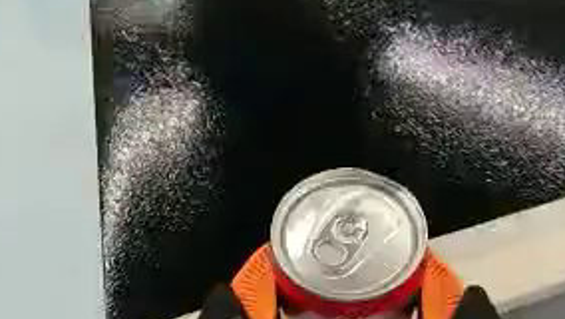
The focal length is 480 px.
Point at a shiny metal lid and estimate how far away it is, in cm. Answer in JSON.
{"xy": [347, 228], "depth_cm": 17.7}
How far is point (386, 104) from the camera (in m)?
0.356
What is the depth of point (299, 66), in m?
0.376
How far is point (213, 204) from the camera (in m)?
0.308
